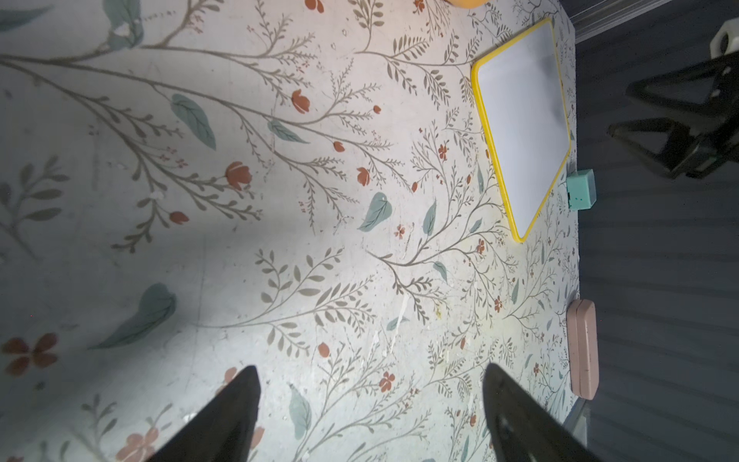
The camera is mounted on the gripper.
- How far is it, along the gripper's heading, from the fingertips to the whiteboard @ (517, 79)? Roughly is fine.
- 32 centimetres from the fingertips.
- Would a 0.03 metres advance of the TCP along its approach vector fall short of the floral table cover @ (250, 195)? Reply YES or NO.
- YES
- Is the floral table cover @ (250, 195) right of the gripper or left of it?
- Left, no doubt.
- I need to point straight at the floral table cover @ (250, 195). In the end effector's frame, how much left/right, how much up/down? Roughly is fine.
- You'd move 6 centimetres left and 5 centimetres up.
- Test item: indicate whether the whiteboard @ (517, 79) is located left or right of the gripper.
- Should be right.
